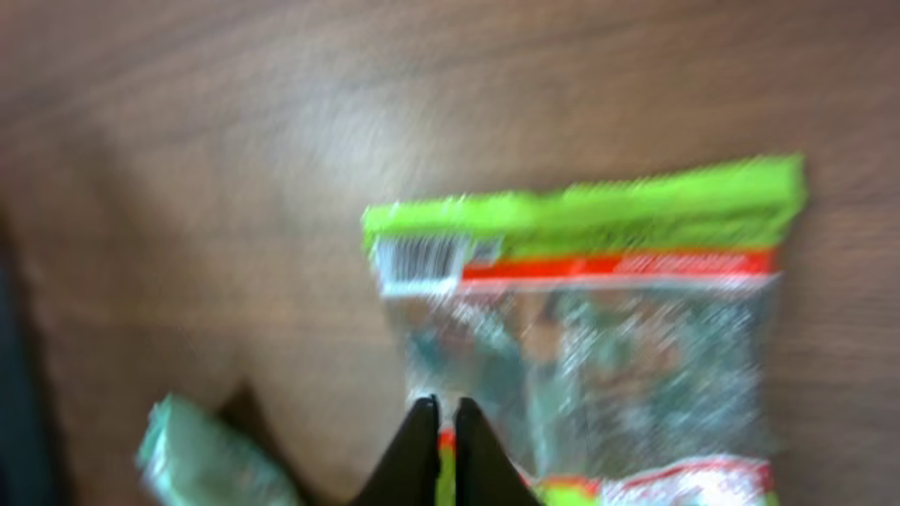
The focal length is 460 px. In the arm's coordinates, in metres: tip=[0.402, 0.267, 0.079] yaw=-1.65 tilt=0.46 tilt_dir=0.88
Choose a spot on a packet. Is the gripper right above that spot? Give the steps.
Packet: at (577, 297)
Where the gripper would land: (531, 308)
Gap right in the picture ≈ 0.017 m
Gap up in the picture ≈ 0.006 m
Picture right, in the arm's axes = (cos(yaw), sin(yaw)) = (cos(-1.65), sin(-1.65)) = (-0.079, -0.997)
Picture up, in the arm's axes = (-sin(yaw), cos(yaw)) = (0.997, -0.079)
Move = gap right × picture right + gap up × picture up = 0.017 × (-0.079, -0.997) + 0.006 × (0.997, -0.079) = (0.005, -0.017) m
New position = tip + move = (0.402, 0.267) + (0.005, -0.017) = (0.407, 0.250) m
Length of the move = √(0.005² + (-0.017)²) = 0.018 m
Lined up (within 0.02 m)? 0.018 < 0.02, so yes
